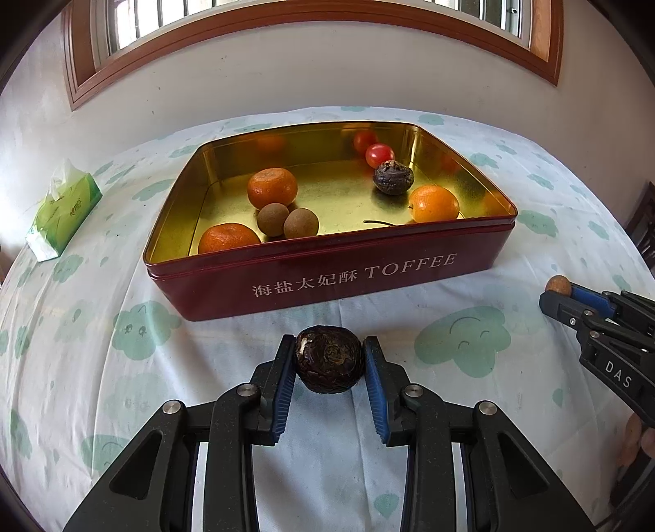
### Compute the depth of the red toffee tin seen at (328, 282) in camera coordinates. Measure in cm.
13.6 cm

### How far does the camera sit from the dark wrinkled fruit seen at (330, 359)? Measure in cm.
10.1 cm

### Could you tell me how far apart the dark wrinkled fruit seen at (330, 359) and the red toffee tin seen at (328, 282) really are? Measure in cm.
4.7 cm

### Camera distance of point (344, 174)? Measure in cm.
24.5 cm

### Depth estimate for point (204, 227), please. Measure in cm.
19.6 cm

